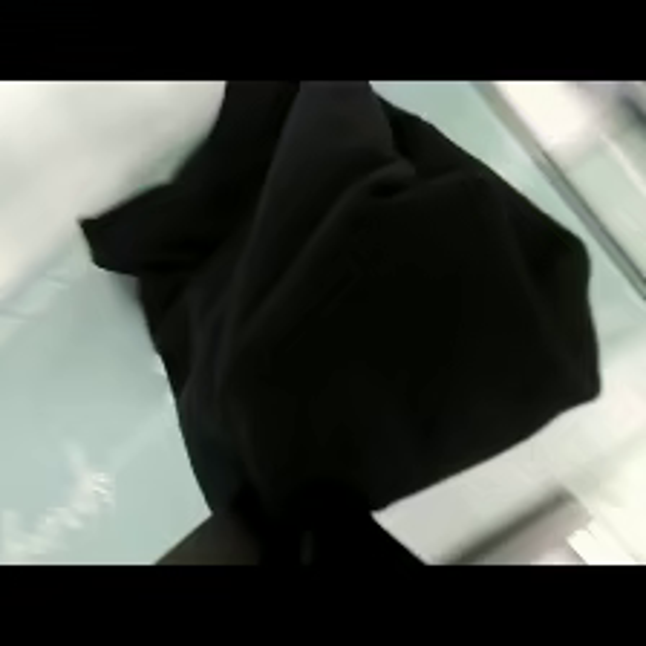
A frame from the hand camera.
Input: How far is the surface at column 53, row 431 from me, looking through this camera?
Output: 17.1 in
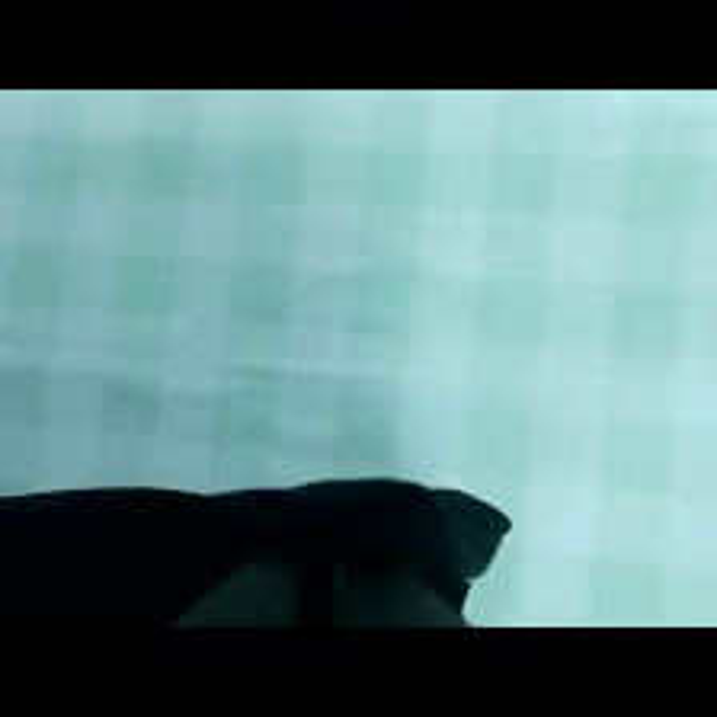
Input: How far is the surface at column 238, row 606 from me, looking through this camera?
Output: 5.5 in
